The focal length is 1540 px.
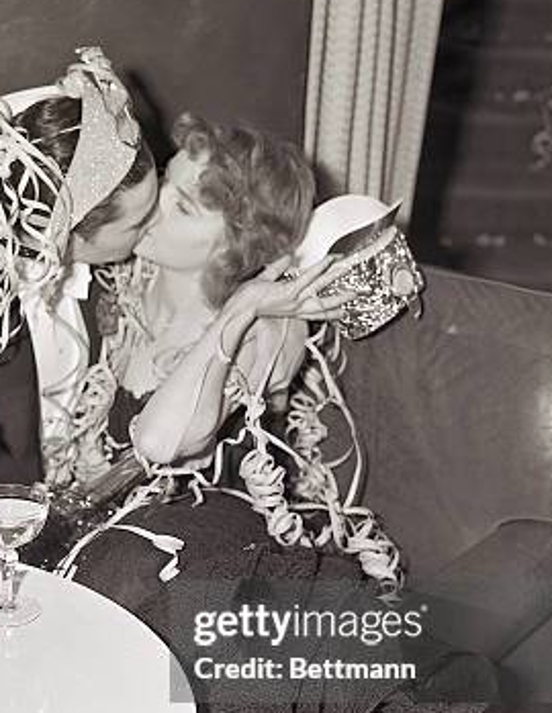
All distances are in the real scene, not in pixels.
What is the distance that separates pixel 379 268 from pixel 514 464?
0.34m

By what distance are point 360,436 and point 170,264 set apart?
16.1 inches

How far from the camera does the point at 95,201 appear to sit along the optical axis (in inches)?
79.8

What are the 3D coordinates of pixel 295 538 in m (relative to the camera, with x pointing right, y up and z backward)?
(0.03, -0.25, -2.11)

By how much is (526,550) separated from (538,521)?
2.9 inches

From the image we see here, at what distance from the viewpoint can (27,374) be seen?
219 centimetres

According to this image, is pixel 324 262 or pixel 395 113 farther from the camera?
pixel 395 113

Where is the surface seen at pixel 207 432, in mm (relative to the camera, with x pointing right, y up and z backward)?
(-93, -103, -2097)

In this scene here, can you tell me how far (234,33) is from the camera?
2.70 meters

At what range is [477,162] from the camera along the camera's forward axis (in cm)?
538

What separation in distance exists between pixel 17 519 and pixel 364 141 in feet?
4.18

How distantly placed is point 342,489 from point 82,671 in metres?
0.88

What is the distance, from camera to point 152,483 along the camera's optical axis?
2115 millimetres

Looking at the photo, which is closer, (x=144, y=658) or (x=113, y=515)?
(x=144, y=658)

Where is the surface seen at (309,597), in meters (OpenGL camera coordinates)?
(0.04, -0.30, -1.92)

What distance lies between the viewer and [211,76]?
272 cm

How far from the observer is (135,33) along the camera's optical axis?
2.67 meters

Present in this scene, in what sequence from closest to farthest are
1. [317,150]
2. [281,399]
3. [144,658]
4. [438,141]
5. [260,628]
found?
[144,658]
[260,628]
[281,399]
[317,150]
[438,141]

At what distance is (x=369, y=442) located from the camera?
2329mm

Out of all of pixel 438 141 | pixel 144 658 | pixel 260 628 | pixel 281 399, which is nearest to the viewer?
pixel 144 658

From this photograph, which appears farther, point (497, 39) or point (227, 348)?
point (497, 39)

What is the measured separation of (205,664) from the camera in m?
1.72

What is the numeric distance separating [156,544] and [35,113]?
1.98ft
